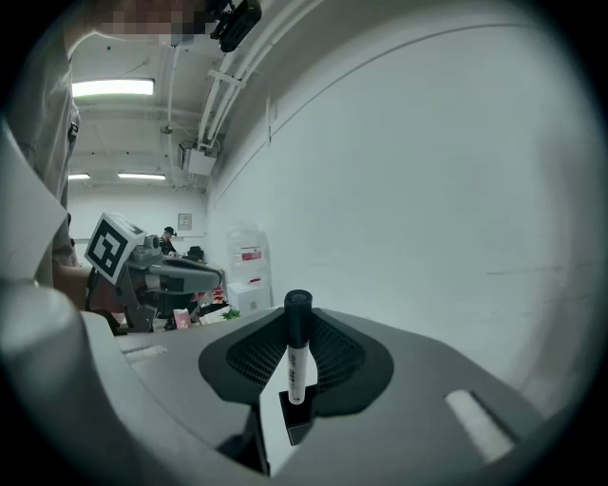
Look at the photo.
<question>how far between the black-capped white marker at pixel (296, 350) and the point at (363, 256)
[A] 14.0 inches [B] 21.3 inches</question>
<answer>[B] 21.3 inches</answer>
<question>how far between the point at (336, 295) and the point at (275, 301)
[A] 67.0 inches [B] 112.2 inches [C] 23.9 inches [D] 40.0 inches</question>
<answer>[C] 23.9 inches</answer>
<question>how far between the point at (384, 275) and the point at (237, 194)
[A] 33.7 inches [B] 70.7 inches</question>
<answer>[B] 70.7 inches</answer>
